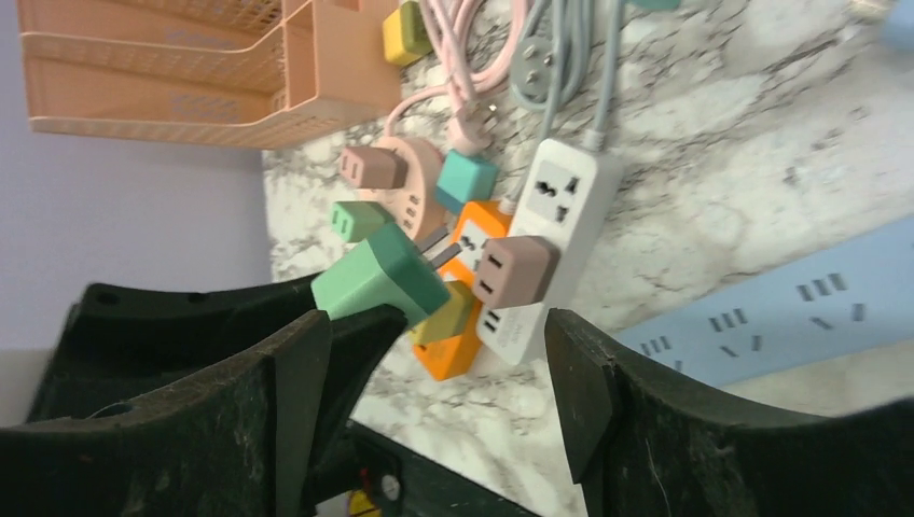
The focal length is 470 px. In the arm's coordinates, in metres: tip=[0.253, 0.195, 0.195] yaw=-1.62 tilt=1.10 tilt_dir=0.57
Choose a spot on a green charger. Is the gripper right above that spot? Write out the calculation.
Green charger: at (382, 275)
Where the gripper would land: (682, 278)
Error right in the image ≈ -0.042 m
Error up in the image ≈ 0.011 m
Image right, in the arm's axes = (cos(yaw), sin(yaw)) = (cos(-1.62), sin(-1.62)) = (-0.049, -0.999)
Image up, in the arm's axes = (-sin(yaw), cos(yaw)) = (0.999, -0.049)
Move = error right × image right + error up × image up = -0.042 × (-0.049, -0.999) + 0.011 × (0.999, -0.049) = (0.013, 0.041) m
Target = tip + move = (0.253, 0.195) + (0.013, 0.041) = (0.266, 0.236) m
Distance to move = √(0.013² + 0.041²) = 0.043 m
Lined up (within 0.02 m)? 0.043 ≥ 0.02, so no
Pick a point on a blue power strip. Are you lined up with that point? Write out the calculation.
Blue power strip: at (824, 309)
Where the gripper would land: (682, 278)
Error right in the image ≈ 0.072 m
Error up in the image ≈ -0.006 m
Image right, in the arm's axes = (cos(yaw), sin(yaw)) = (cos(-1.62), sin(-1.62)) = (-0.049, -0.999)
Image up, in the arm's axes = (-sin(yaw), cos(yaw)) = (0.999, -0.049)
Move = error right × image right + error up × image up = 0.072 × (-0.049, -0.999) + (-0.006) × (0.999, -0.049) = (-0.010, -0.072) m
Target = tip + move = (0.253, 0.195) + (-0.010, -0.072) = (0.243, 0.123) m
Distance to move = √((-0.010)² + (-0.072)²) = 0.073 m
Lined up (within 0.02 m)? 0.073 ≥ 0.02, so no
